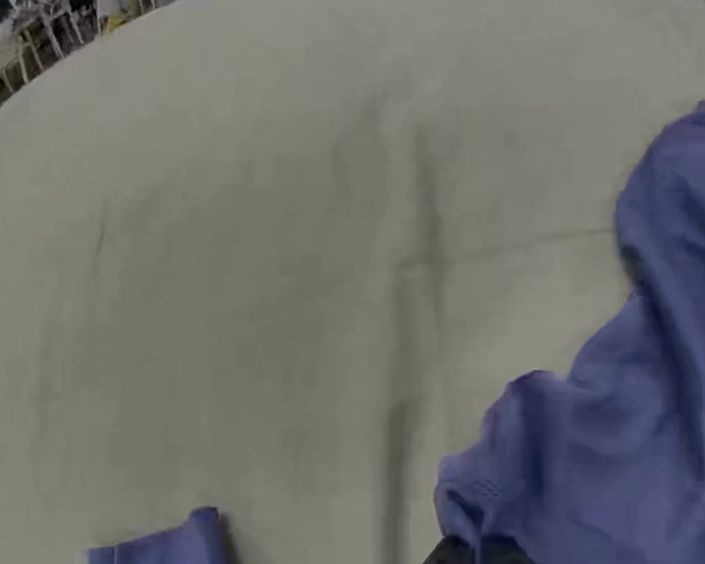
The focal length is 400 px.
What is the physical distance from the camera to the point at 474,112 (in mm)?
228

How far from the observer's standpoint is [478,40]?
0.944 feet

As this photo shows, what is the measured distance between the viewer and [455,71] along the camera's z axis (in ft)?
0.85

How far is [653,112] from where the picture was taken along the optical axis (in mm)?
227

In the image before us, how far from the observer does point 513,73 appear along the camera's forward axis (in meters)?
0.26

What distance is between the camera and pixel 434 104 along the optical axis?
0.23m

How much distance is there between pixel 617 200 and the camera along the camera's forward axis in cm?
18.5

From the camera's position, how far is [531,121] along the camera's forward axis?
22.1 cm
